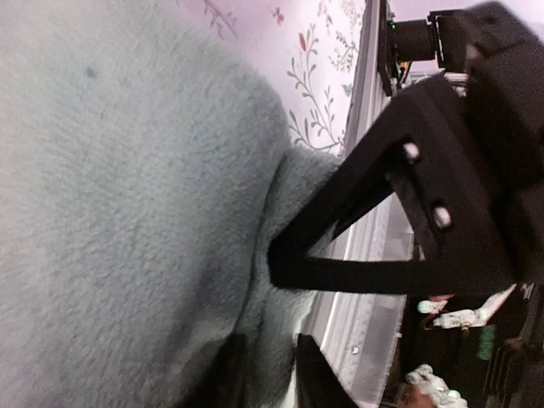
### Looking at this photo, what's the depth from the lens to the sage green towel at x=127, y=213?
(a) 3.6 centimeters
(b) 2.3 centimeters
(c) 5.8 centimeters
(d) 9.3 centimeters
c

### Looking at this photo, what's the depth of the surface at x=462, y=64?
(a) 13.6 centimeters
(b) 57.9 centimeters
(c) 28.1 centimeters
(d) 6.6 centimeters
c

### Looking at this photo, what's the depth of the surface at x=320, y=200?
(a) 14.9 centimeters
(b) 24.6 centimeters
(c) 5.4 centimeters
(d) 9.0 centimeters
d

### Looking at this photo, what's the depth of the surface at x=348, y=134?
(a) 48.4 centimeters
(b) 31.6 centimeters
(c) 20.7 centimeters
c

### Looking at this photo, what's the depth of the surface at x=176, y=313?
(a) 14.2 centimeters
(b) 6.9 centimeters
b

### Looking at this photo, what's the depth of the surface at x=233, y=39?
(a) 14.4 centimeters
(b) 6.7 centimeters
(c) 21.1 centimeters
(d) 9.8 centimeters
d

